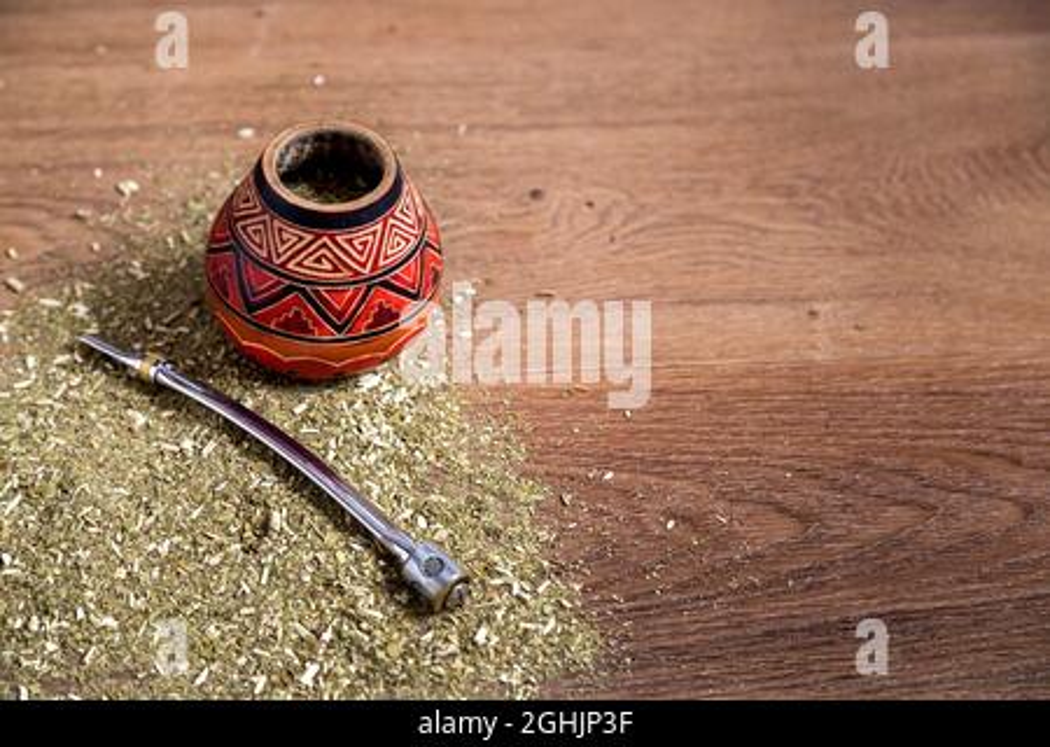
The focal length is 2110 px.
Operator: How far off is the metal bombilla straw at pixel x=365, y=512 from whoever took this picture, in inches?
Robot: Its depth is about 28.9 in.
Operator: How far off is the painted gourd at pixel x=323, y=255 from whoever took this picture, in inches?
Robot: Its depth is about 29.2 in.
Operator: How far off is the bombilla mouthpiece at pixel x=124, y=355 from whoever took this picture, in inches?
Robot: Its depth is about 30.6 in.
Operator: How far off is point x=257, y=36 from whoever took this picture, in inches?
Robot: Its depth is about 36.9 in.
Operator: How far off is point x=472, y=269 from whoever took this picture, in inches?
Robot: Its depth is about 33.1 in.
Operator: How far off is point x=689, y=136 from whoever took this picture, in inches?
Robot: Its depth is about 35.7 in.
